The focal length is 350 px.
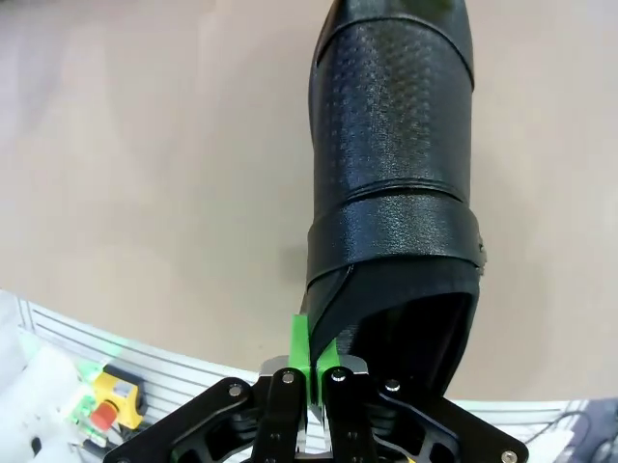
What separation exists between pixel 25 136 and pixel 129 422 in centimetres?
44.8

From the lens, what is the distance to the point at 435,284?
107mm

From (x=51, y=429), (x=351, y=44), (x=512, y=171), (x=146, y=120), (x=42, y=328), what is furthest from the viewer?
(x=42, y=328)

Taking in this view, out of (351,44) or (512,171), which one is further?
(512,171)

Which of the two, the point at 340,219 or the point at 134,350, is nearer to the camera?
the point at 340,219

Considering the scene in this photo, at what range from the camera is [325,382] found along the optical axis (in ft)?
0.355

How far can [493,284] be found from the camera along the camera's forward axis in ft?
0.775

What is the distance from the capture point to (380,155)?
0.120 metres

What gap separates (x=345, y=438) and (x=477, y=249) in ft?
0.255

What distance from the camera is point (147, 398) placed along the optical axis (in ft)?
1.675

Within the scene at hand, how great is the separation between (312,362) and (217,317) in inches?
6.65

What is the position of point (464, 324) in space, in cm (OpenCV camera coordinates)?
(6.2, 3.4, 12.7)

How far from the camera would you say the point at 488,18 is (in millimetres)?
181

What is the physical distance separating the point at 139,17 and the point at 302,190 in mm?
187

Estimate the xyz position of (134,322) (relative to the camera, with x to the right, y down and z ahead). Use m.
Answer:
(-0.159, 0.077, 0.289)

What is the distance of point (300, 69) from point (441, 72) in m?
0.113

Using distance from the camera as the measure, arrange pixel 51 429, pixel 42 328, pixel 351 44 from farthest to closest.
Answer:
pixel 42 328 > pixel 51 429 > pixel 351 44

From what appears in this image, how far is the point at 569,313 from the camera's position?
0.235 m

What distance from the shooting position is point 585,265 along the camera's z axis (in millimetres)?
221

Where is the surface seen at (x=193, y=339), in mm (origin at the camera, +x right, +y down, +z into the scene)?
(-99, 86, 284)

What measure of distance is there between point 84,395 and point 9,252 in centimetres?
33.3

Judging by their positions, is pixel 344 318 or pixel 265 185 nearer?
pixel 344 318

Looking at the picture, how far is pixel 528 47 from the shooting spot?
182 mm
